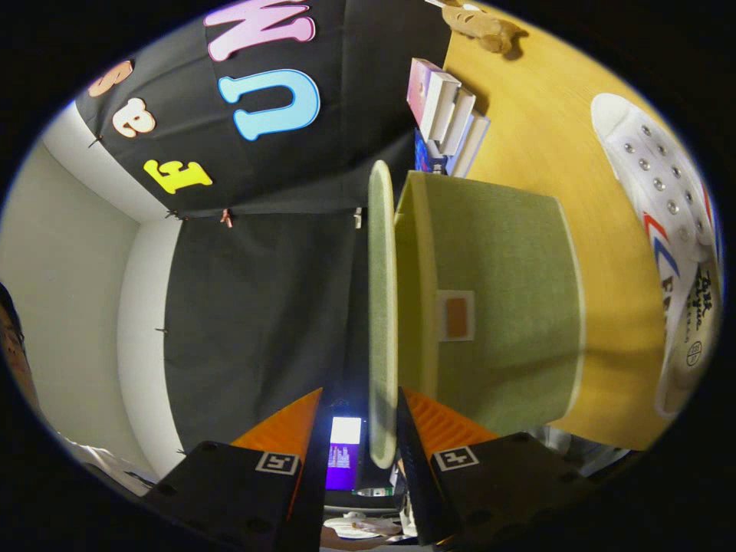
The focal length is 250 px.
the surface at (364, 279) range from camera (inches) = 41
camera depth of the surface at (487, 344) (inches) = 7
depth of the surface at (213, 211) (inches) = 44
